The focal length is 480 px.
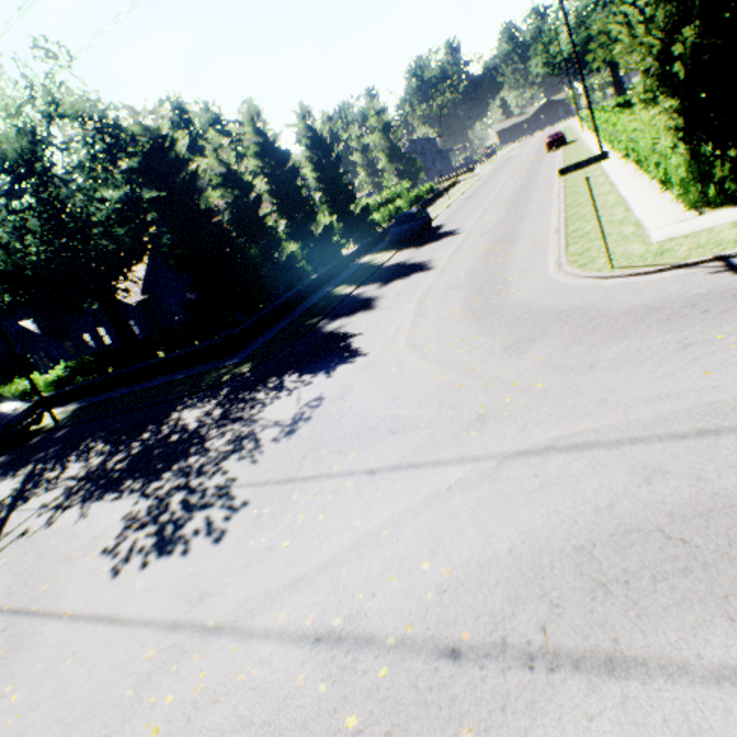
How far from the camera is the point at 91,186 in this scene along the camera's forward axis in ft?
68.5

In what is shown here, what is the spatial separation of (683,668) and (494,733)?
54.1 inches

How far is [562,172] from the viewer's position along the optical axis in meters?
10.4

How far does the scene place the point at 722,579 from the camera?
406 centimetres

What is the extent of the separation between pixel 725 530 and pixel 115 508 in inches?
394

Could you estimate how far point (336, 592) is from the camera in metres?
5.48

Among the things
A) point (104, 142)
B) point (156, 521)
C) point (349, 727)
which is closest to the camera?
point (349, 727)

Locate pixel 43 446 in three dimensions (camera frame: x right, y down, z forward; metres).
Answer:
(-12.38, 2.89, 17.98)

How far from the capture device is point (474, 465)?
6.56 m

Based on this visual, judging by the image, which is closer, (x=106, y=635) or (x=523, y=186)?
(x=106, y=635)

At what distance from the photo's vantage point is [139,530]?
28.2 ft

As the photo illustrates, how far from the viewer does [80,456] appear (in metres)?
14.5

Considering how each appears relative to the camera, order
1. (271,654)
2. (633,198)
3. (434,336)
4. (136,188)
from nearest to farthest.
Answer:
(271,654) < (434,336) < (633,198) < (136,188)

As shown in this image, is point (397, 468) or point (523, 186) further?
point (523, 186)

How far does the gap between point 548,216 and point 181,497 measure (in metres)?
17.3

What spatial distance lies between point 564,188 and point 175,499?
22856 mm

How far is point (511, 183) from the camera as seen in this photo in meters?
36.4

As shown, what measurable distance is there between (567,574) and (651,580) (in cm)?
65

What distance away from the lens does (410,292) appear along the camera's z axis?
55.9 ft

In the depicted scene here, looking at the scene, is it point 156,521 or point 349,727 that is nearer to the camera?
point 349,727

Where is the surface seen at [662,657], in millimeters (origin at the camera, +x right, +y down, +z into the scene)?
(2065, 2024, 3735)

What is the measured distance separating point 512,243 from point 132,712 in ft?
54.9

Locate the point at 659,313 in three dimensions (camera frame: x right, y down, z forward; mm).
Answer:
(4872, -974, 8381)
